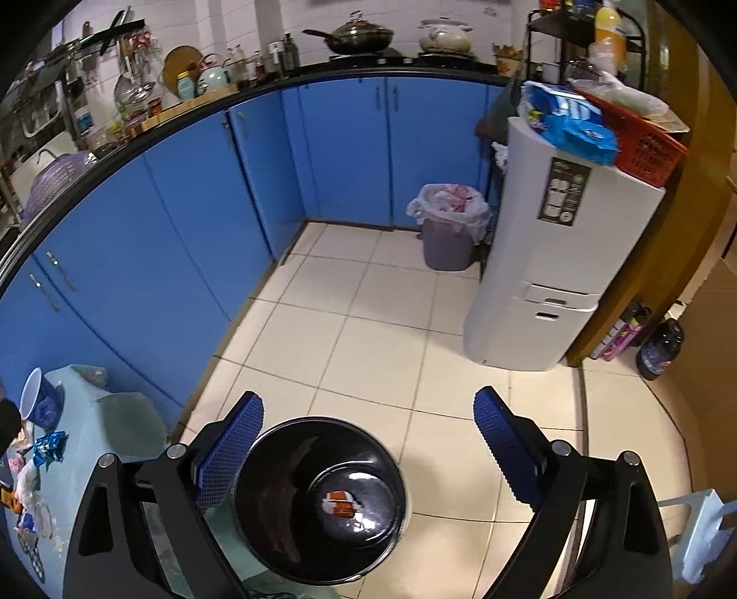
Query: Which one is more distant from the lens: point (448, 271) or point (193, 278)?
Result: point (448, 271)
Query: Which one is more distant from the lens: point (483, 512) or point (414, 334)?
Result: point (414, 334)
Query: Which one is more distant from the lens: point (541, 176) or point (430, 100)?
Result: point (430, 100)
